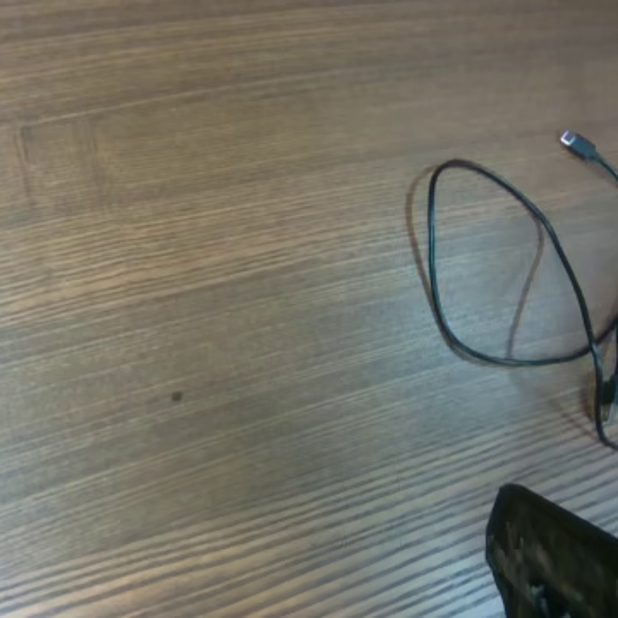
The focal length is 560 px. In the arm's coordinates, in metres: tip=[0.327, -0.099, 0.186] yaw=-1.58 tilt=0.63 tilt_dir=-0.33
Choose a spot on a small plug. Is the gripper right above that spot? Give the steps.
Small plug: pixel (575, 143)
Spot straight below the gripper: (139, 427)
Error right in the picture ≈ 0.292 m
Error up in the picture ≈ 0.192 m
Picture right, in the arm's axes = (cos(yaw), sin(yaw)) = (cos(-1.58), sin(-1.58)) = (-0.009, -1.000)
Picture up, in the arm's axes = (-sin(yaw), cos(yaw)) = (1.000, -0.009)
Move = error right · picture right + error up · picture up = 0.292 · (-0.009, -1.000) + 0.192 · (1.000, -0.009) = (0.189, -0.294) m
Target = tip + move = (0.327, -0.099) + (0.189, -0.294) = (0.516, -0.393) m
Distance to move = √(0.189² + (-0.294)²) = 0.350 m
Lined up (within 0.02 m)? 0.350 ≥ 0.02, so no
